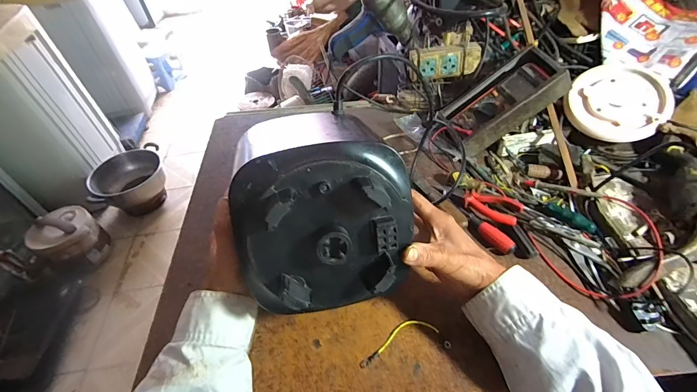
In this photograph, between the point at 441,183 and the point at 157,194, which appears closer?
the point at 441,183

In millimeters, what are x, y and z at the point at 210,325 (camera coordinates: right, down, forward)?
(-136, 128, 336)

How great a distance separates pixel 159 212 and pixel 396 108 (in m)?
1.414

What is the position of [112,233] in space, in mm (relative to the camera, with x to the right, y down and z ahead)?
(-1089, 174, 1576)

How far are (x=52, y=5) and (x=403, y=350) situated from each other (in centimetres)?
232.8

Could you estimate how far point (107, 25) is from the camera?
1.940 m

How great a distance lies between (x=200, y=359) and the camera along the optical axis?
1.064 ft

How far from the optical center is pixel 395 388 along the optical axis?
1.257 ft

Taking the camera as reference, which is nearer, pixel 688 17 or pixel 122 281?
pixel 688 17

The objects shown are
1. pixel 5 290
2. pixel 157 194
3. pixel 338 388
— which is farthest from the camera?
pixel 157 194

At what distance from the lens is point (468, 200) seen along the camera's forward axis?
551 mm

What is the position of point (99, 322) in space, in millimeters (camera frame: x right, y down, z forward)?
(-934, 476, 1280)

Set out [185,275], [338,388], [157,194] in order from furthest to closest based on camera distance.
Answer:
[157,194] → [185,275] → [338,388]

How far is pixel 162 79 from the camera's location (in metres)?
2.476

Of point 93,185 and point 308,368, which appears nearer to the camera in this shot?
point 308,368

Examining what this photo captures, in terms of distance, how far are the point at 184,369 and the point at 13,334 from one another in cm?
139.4

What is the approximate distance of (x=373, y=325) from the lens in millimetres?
434

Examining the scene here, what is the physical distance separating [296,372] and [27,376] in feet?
4.313

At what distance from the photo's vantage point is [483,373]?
1.293 ft

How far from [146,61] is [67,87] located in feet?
3.013

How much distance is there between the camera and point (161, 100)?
2463mm

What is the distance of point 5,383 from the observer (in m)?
1.098

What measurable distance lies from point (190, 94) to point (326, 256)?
2.599m
